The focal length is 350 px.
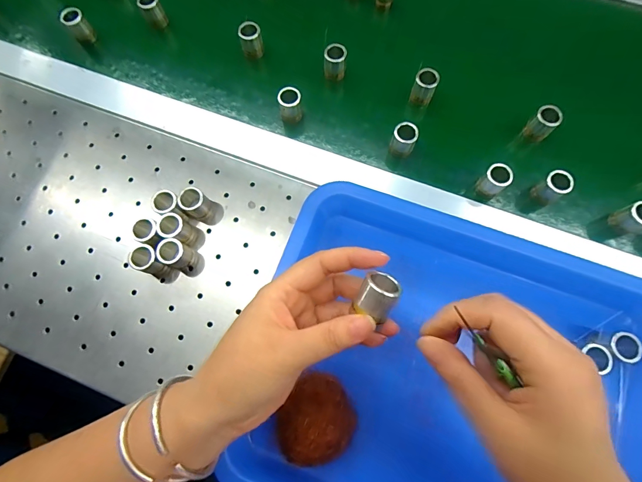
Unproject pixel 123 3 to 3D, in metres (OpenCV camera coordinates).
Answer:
(-0.243, -0.292, 0.424)

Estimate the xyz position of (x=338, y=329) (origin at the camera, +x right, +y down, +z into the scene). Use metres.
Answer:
(0.010, 0.050, 0.201)

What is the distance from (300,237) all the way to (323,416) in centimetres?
14.4

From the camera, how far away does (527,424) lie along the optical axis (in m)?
0.16

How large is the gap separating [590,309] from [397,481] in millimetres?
220

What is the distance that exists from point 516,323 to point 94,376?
33.1 centimetres

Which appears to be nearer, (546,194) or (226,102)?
(546,194)

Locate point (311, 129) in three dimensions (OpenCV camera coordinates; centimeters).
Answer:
(-1.0, -11.7, 36.7)

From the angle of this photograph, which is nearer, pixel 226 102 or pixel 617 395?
pixel 617 395

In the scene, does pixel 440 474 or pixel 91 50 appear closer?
pixel 440 474

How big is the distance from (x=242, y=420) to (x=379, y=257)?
4.94 inches

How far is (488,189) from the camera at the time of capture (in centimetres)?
33.3

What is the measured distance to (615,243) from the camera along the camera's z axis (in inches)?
13.30

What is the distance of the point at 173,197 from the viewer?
0.31 metres

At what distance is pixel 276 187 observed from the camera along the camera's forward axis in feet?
1.14

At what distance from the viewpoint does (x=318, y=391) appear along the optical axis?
0.916ft

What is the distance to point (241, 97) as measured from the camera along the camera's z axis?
37.9 cm

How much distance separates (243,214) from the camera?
338 mm

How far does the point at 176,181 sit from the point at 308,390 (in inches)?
9.26

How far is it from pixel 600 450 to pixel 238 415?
174 millimetres

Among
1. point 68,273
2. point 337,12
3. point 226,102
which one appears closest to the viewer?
point 68,273

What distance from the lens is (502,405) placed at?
6.57 inches

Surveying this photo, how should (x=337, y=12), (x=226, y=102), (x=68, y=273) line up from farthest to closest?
(x=337, y=12), (x=226, y=102), (x=68, y=273)
